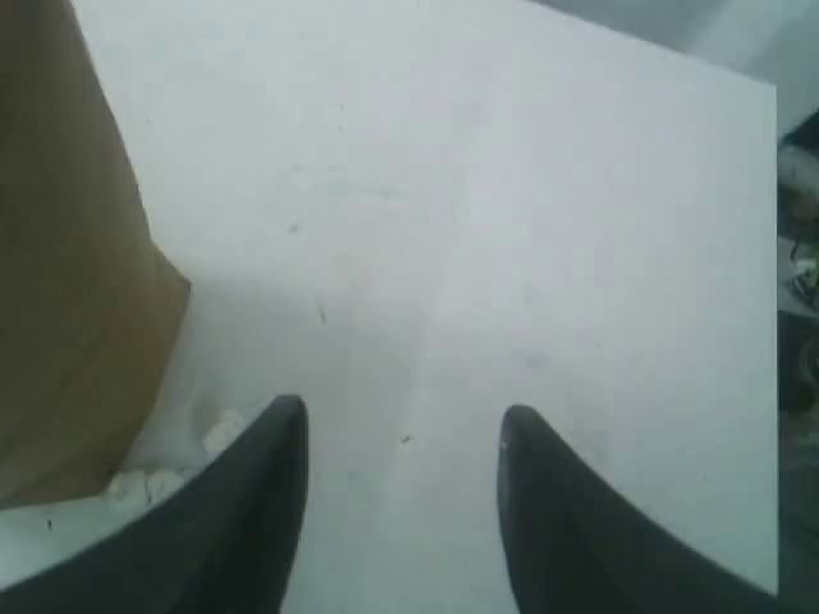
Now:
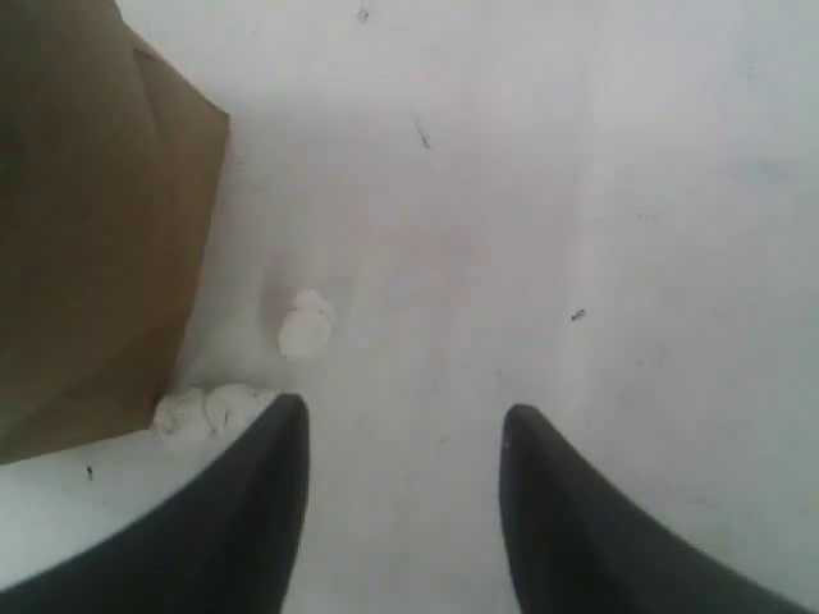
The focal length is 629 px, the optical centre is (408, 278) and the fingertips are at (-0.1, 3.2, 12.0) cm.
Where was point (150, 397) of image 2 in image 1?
[110, 471]
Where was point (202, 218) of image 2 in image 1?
[166, 353]
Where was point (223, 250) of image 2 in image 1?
[175, 375]
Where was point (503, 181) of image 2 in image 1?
[370, 348]
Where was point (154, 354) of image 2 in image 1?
[121, 442]
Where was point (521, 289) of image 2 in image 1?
[372, 419]
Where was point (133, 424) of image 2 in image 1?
[94, 489]
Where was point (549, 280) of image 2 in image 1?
[390, 414]
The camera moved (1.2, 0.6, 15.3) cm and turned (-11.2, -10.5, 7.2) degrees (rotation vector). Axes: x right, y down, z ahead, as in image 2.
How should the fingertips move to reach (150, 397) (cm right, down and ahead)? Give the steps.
In image 1: (110, 471)
Lens distortion: small
With the camera's turn undone = (110, 471) rotated by (11.2, 10.5, -7.2) degrees = (266, 360)
Disparity in x = 266 - 150 = 116 px
Pixels from centre = 266 - 408 = -142 px
Depth = (focal length * move right - pixels from centre * move ahead) / disparity = (629 * 1.2 - (-142) * 15.3) / 116 = (754.8 - (-2172.6)) / 116 = 2927.4 / 116 = 25.2 cm
Right of the camera ~ -10.2 cm
Down from the camera ~ 4.7 cm
From the fingertips = (right, down, depth) - fingertips = (-10.2, 4.7, 25.2) - (-0.1, 3.2, 12.0) = (-10.1, 1.5, 13.2) cm
Between the fingers? no
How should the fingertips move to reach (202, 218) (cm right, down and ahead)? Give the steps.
In image 1: (166, 353)
Lens distortion: small
With the camera's turn undone = (166, 353) rotated by (11.2, 10.5, -7.2) degrees = (295, 250)
Disparity in x = 295 - 202 = 93 px
Pixels from centre = 295 - 408 = -113 px
Depth = (focal length * move right - pixels from centre * move ahead) / disparity = (629 * 1.2 - (-113) * 15.3) / 93 = (754.8 - (-1728.9)) / 93 = 2483.7 / 93 = 26.7 cm
Right of the camera = (x - centre x) * depth / focal length = (202 - 408) * 26.7 / 629 = -8.7 cm
Down from the camera = (y - centre y) * depth / focal length = (218 - 278) * 26.7 / 629 = -2.5 cm
From the fingertips = (right, down, depth) - fingertips = (-8.7, -2.5, 26.7) - (-0.1, 3.2, 12.0) = (-8.6, -5.7, 14.7) cm
Between the fingers? no
